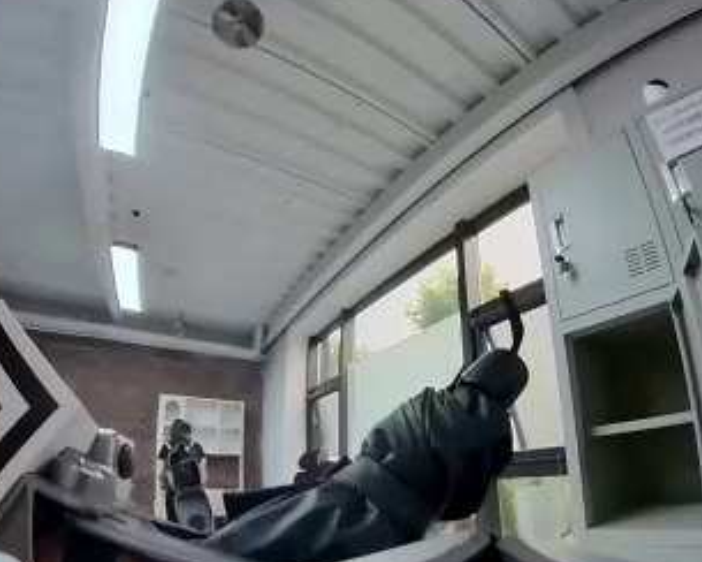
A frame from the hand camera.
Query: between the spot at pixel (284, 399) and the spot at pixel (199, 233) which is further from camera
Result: spot at pixel (284, 399)
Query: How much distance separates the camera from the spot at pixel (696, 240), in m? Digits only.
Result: 0.28
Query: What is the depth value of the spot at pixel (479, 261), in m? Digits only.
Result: 2.15
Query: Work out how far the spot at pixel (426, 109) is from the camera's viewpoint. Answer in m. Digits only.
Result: 2.01
